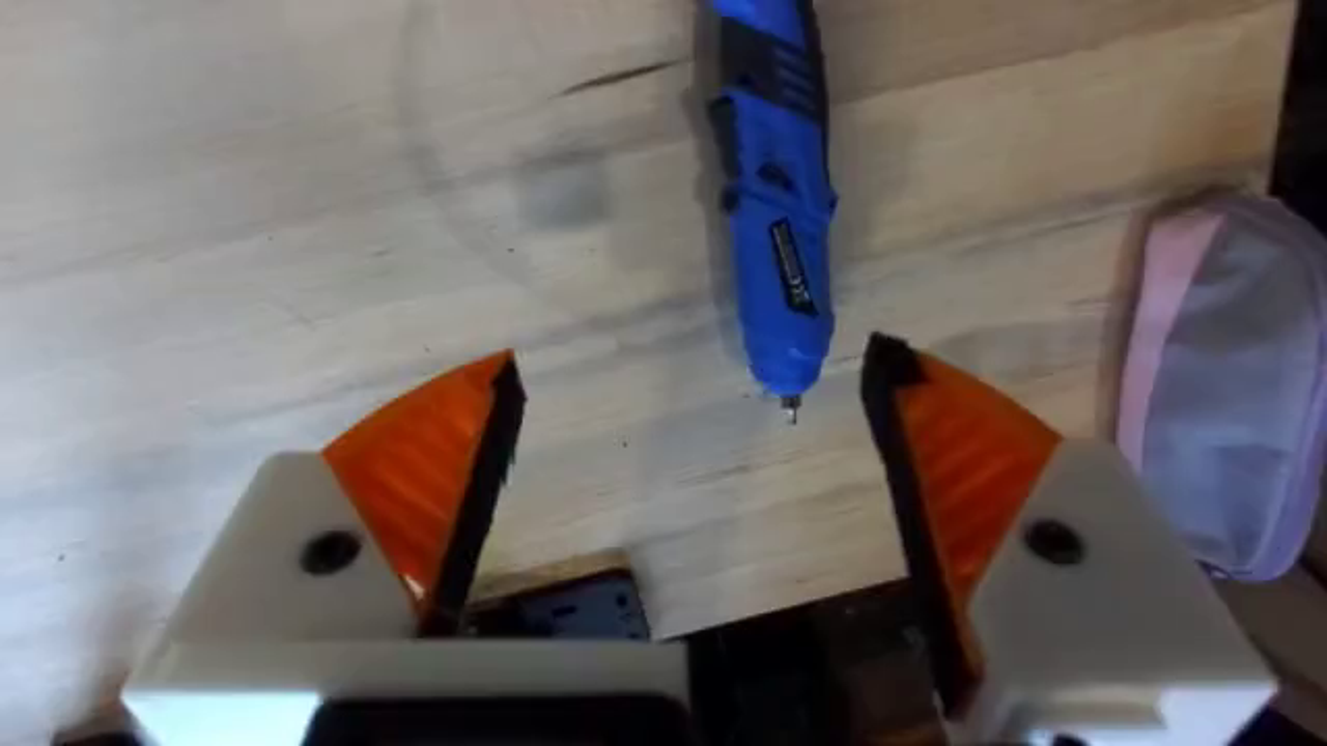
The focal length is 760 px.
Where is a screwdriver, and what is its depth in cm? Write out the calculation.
Pixel: (772, 197)
Edges: (724, 209), (835, 198)
Size in pixels = √((835 - 724)² + (209 - 198)²) = 112 px
True size ≈ 5.2 cm
Distance = focal length · true size / size in pixels = 760 · 5.2 / 112 = 35.3 cm
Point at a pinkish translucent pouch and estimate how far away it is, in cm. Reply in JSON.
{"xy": [1224, 384], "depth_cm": 40.5}
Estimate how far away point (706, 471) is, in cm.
43.0
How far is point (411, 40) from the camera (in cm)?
33.4
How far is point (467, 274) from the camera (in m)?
0.372
